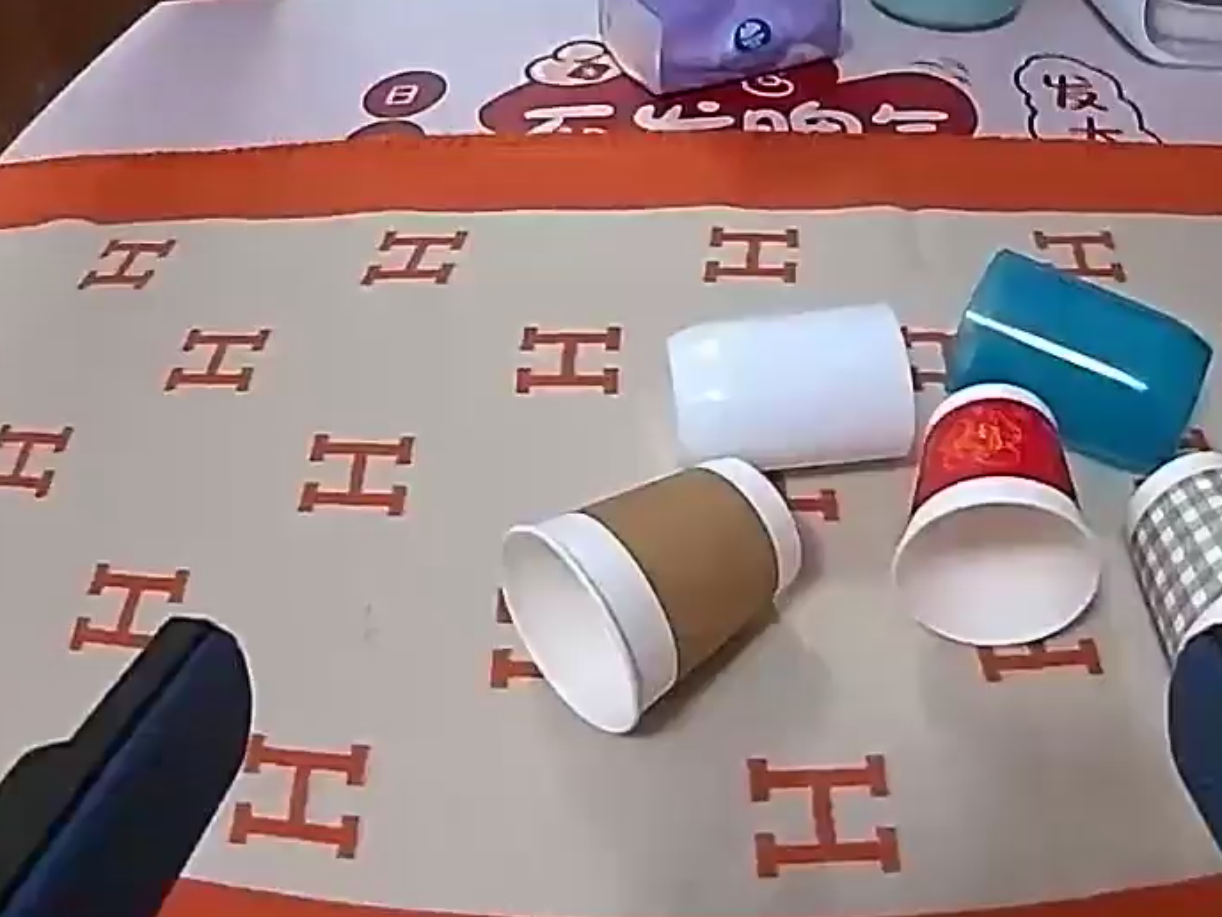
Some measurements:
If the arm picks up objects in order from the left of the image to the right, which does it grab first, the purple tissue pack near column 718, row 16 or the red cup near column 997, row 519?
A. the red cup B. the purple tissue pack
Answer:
B. the purple tissue pack
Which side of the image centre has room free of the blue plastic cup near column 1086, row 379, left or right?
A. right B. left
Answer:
B. left
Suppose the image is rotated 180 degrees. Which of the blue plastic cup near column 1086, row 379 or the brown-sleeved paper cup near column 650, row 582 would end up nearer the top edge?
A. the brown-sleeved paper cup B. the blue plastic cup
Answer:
A. the brown-sleeved paper cup
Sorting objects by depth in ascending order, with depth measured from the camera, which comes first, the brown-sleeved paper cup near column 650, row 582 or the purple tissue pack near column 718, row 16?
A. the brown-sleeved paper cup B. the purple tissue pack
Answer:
A. the brown-sleeved paper cup
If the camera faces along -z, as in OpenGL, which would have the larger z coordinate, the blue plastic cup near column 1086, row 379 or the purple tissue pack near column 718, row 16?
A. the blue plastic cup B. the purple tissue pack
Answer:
A. the blue plastic cup
